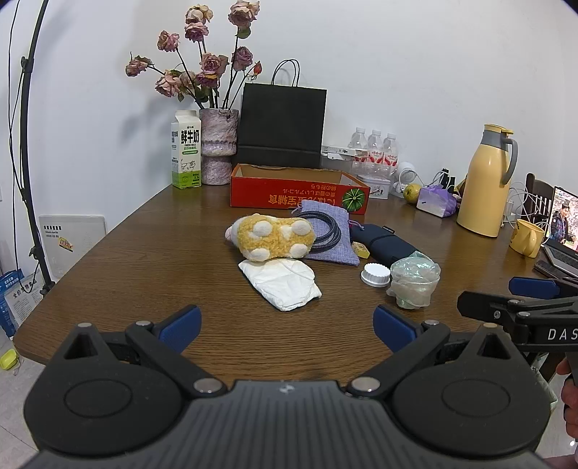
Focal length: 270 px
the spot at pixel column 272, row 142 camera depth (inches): 30.6
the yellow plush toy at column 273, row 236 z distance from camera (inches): 13.3
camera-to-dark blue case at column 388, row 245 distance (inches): 16.1
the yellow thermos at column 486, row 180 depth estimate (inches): 22.4
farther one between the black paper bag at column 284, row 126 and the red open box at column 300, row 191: black paper bag
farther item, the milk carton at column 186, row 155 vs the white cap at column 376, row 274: milk carton
